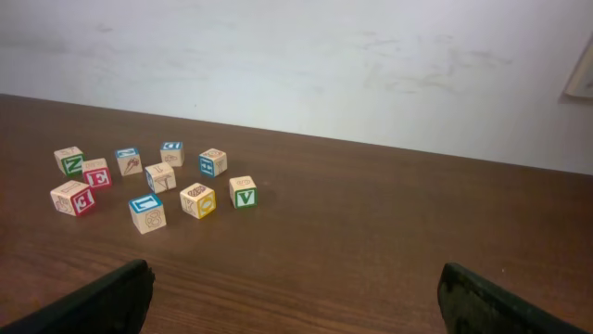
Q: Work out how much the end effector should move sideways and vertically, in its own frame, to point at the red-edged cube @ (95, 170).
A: To line the gripper up with the red-edged cube @ (95, 170) in its own frame, it should move 27.5 cm to the left and 10.5 cm down.
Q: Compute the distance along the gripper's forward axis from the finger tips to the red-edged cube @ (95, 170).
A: 29.8 cm along the approach axis.
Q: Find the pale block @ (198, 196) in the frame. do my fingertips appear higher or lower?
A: The fingertips are lower in the frame.
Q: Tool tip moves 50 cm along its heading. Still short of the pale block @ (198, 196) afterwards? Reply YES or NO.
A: NO
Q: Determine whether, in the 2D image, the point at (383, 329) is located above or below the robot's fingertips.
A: The point at (383, 329) appears below the robot's fingertips in the 2D image.
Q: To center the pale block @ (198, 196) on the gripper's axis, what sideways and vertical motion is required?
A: Aligning the claw with the pale block @ (198, 196) in the tool frame takes 11.9 cm to the left and 11.7 cm down.
